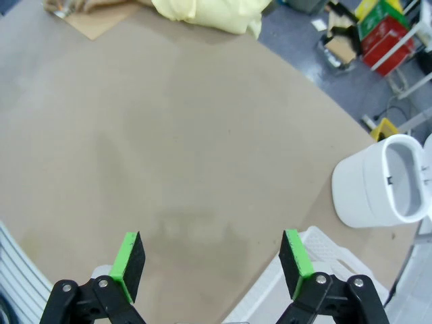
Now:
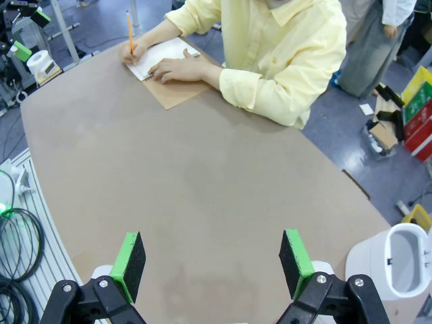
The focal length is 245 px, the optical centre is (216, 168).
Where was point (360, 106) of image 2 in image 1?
[312, 22]
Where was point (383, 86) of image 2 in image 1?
[335, 3]
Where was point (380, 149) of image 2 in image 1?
[338, 64]
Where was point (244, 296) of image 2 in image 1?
[221, 243]
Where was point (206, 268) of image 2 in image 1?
[169, 217]
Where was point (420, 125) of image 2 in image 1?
[379, 40]
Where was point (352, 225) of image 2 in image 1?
[332, 139]
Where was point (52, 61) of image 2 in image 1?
out of view
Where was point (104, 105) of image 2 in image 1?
[25, 55]
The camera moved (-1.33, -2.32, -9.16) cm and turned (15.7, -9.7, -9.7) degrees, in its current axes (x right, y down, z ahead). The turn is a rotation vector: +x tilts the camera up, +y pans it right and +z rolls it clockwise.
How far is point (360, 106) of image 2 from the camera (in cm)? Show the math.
Same point in image 1: (312, 22)
Lens distortion: too large to triangulate
Depth by eye ≈ 194.3 cm
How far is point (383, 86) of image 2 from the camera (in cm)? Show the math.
Same point in image 1: (335, 3)
Lens distortion: too large to triangulate
Depth by eye ≈ 203.6 cm
